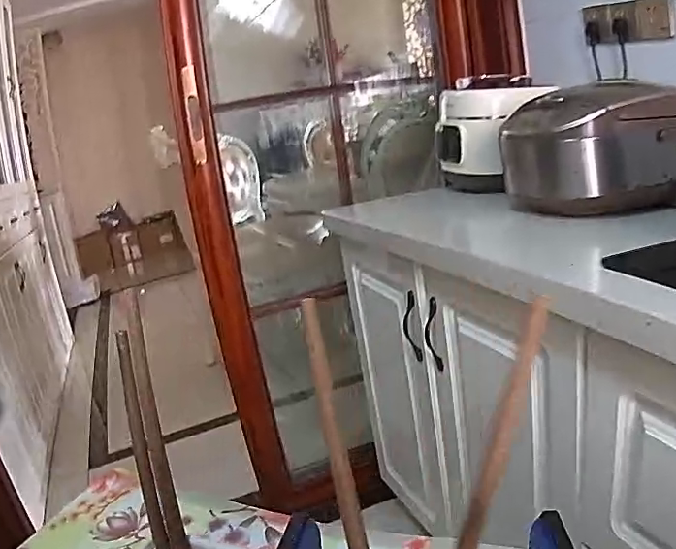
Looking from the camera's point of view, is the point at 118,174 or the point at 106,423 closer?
the point at 106,423

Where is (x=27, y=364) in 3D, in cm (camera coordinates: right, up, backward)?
(-127.8, -30.6, -219.9)

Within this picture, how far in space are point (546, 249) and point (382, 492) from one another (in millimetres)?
1026

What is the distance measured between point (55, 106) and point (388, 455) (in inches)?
199.15

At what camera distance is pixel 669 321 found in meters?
0.460

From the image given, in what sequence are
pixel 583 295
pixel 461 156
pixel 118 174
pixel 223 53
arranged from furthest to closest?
pixel 118 174
pixel 223 53
pixel 461 156
pixel 583 295

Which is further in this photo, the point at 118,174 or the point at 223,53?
the point at 118,174

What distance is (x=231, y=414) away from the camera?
2247 mm

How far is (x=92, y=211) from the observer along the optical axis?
5.424 m

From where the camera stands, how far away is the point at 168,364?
2.916m

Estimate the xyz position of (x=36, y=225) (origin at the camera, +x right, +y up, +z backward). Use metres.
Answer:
(-1.711, 0.339, -3.099)

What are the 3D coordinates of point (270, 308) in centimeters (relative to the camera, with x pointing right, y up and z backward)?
(-16.8, -8.2, -147.6)

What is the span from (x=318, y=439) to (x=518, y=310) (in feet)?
3.263

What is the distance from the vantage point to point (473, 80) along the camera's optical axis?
1.237 meters

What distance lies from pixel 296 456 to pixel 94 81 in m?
4.883

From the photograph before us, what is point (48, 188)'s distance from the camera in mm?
4615

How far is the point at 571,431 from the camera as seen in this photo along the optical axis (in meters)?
0.668

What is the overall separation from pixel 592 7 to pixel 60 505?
2.139 meters

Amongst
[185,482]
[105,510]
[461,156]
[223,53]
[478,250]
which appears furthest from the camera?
[185,482]

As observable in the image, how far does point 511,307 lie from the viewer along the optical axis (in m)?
0.744

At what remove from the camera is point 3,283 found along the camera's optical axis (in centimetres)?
209.6

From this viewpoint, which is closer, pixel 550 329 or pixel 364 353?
pixel 550 329

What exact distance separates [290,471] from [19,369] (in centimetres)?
119.5
